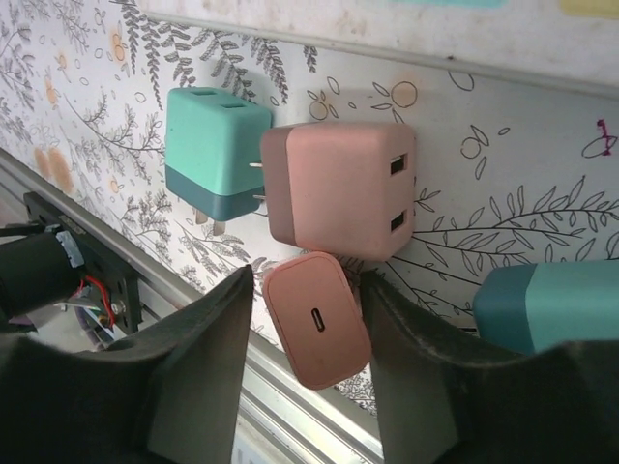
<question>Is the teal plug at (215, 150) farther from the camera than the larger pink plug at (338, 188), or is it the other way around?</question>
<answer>teal plug</answer>
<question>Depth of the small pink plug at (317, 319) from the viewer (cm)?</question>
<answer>11.7</answer>
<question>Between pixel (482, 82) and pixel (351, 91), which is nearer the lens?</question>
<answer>pixel (482, 82)</answer>
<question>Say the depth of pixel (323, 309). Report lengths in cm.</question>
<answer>11.7</answer>
